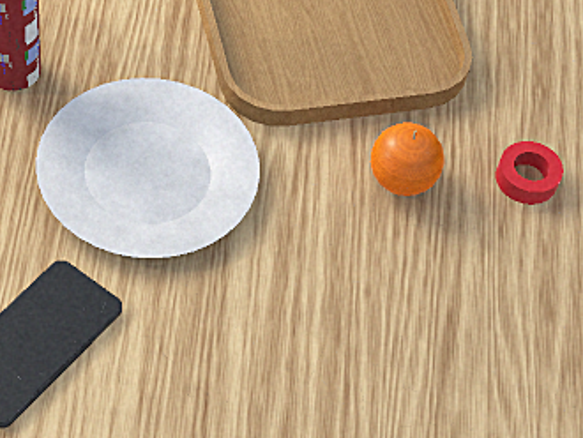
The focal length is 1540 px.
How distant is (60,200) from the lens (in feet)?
4.323

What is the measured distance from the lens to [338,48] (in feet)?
4.804

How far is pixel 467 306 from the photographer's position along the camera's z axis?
1.318m

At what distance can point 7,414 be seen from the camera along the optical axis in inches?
47.26

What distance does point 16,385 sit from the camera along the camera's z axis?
3.988ft

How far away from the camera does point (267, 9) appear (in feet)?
4.864

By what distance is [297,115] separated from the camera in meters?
1.399

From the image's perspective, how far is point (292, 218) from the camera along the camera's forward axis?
135.0 centimetres

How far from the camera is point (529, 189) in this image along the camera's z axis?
137.3 cm
